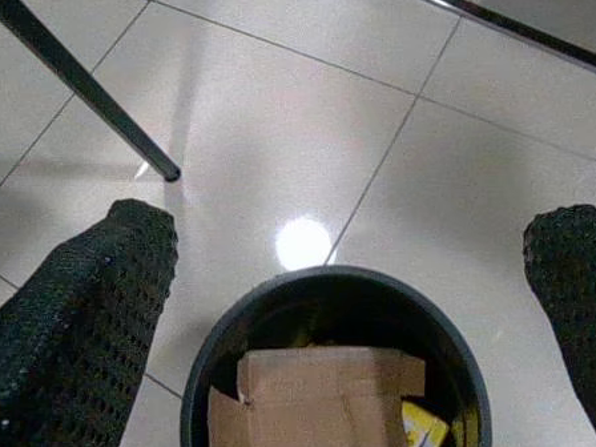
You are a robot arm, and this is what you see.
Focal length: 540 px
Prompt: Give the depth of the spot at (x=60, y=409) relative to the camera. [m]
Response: 0.065m

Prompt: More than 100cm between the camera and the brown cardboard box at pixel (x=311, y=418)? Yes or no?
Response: no

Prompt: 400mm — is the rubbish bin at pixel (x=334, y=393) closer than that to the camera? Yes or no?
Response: no

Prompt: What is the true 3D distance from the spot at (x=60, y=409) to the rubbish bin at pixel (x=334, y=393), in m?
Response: 0.520m

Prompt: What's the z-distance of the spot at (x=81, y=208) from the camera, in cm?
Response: 86.8cm

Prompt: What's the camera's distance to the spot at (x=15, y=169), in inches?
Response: 36.1in

